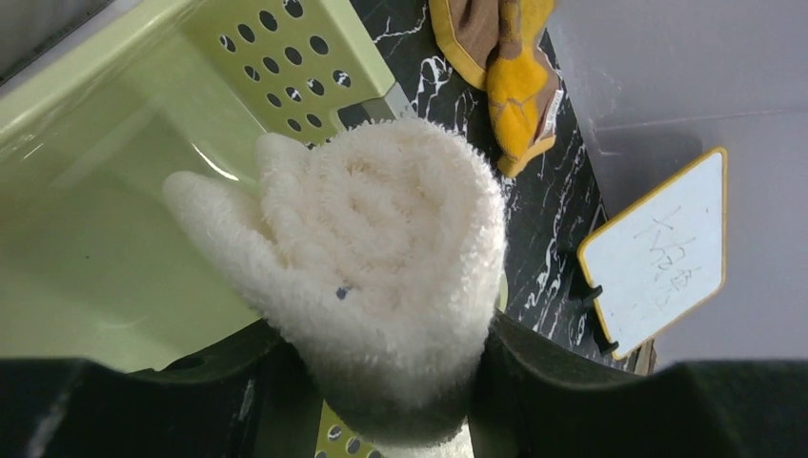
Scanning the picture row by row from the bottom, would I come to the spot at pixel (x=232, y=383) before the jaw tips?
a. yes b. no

a.

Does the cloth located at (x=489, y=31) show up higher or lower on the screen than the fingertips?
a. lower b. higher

b.

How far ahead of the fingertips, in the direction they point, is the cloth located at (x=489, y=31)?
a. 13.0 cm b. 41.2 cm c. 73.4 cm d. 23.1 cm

d.

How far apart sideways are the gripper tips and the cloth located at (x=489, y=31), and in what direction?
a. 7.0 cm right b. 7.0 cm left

a.

